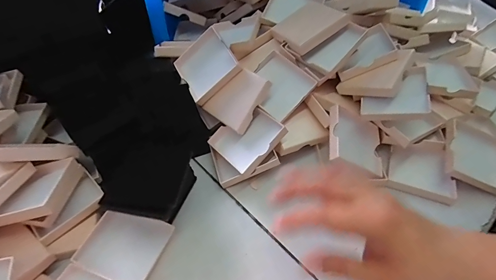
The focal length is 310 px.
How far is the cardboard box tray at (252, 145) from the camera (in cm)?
40.1
